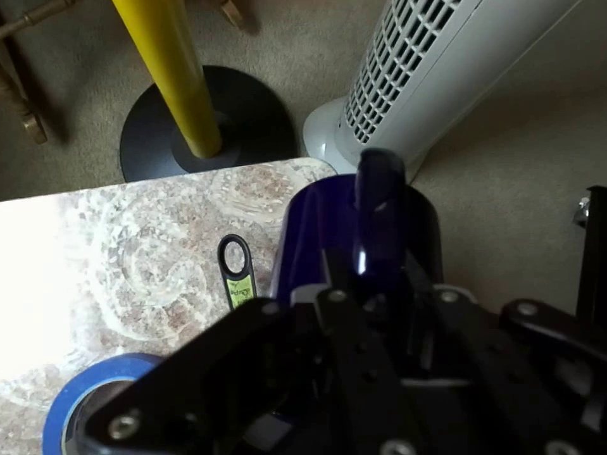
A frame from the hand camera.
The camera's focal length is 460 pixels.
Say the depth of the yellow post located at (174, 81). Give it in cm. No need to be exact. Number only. 56
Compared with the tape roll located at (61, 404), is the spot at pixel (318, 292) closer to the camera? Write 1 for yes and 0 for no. 1
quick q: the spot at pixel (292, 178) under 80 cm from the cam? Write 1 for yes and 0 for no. 1
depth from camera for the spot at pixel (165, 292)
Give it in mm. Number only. 354
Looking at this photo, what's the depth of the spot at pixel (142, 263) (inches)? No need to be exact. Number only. 14
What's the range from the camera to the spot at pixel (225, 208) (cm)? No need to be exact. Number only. 37
